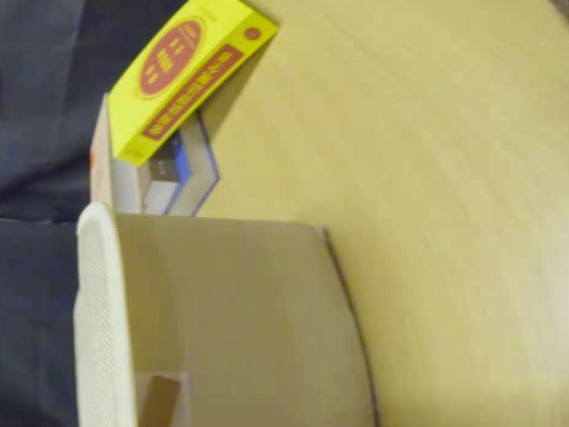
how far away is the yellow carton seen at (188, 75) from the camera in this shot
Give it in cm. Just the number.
39.9

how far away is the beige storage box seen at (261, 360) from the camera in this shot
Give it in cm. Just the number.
18.9

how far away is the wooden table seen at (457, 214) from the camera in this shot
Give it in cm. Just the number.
22.1

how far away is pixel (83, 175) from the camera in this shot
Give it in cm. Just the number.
89.9

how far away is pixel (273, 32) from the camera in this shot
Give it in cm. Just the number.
38.6

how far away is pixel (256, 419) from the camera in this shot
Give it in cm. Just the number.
16.7

